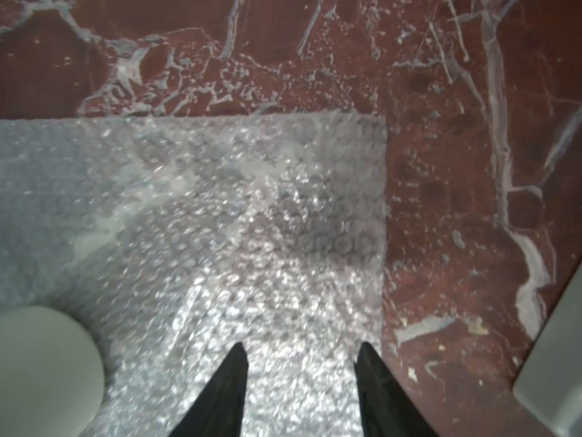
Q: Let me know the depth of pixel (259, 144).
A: approx. 13.9 centimeters
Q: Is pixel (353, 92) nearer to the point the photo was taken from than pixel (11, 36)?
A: yes
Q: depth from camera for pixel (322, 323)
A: approx. 14.4 centimeters
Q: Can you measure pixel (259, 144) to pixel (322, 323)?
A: approx. 10.3 centimeters
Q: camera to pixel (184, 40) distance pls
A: approx. 13.9 centimeters
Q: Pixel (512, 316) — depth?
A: approx. 12.9 centimeters
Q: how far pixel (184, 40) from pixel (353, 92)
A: approx. 9.9 centimeters
